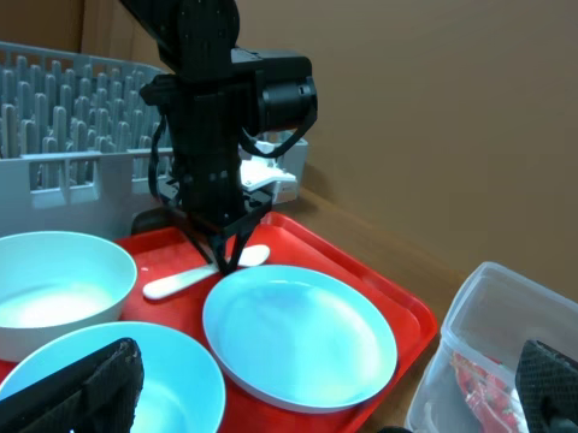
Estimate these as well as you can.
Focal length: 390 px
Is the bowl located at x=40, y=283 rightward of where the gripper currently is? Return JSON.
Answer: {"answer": false}
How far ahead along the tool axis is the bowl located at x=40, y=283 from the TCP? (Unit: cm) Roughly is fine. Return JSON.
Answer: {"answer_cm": 20}
